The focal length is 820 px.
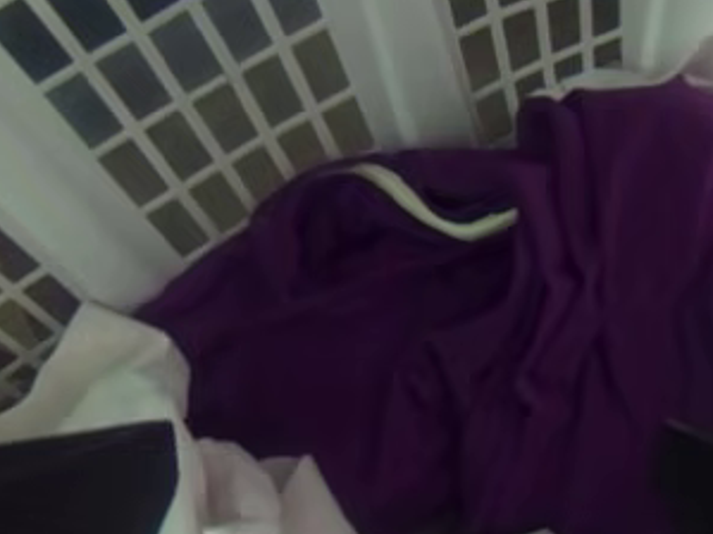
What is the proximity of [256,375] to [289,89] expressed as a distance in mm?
112

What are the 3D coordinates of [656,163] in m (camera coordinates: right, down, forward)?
(0.113, -0.039, 0.293)

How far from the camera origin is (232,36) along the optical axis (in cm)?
28.2

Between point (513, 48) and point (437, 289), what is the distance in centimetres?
10.9

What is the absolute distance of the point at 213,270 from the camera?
347mm

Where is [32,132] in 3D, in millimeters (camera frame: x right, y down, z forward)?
(-115, -47, 272)

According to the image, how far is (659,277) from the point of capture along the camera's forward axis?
0.283 m

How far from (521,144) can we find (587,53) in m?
0.062

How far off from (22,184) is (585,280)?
0.209m

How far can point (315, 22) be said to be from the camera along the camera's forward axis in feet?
0.957

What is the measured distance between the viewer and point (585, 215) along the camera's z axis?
0.297m

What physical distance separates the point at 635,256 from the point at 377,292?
9.9 cm

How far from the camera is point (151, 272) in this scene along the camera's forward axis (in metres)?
0.354

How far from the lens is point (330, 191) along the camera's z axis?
0.336 meters

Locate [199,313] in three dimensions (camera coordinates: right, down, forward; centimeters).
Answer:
(-6.6, 2.0, 34.0)

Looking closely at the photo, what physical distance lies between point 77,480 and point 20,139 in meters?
0.218

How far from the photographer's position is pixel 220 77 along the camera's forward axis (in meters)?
0.294

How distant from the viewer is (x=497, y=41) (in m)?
0.330
